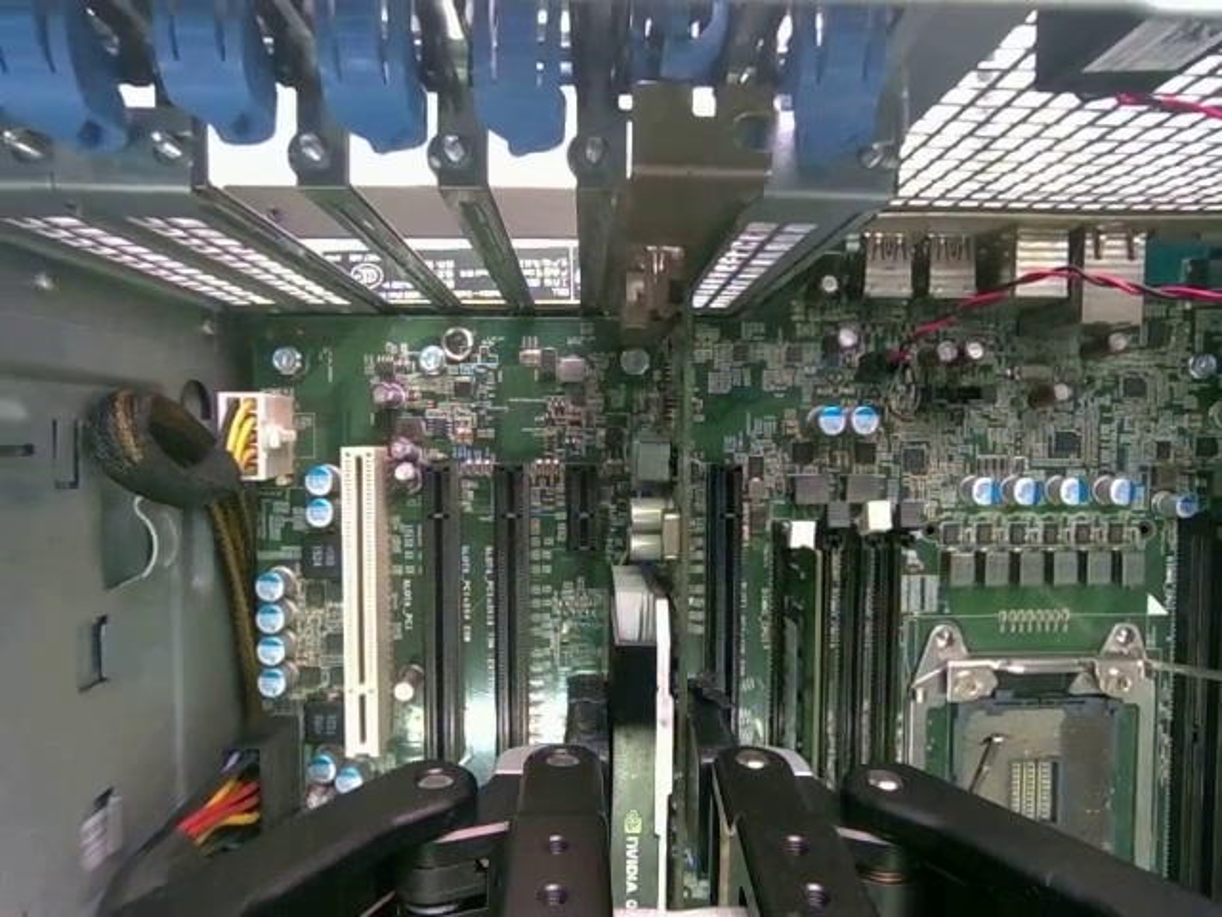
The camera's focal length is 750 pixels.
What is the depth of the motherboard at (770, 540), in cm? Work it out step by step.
Real span ≈ 27.6 cm
Opposite edges: (261, 485), (1181, 585)
Span in pixels = sqrt((1181 - 261)^2 + (585 - 485)^2) = 925 px
Depth = focal length * real span / span in pixels = 750 * 27.6 / 925 = 22.4 cm
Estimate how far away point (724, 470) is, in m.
0.22
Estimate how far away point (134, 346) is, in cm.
17.2
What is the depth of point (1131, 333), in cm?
22.0
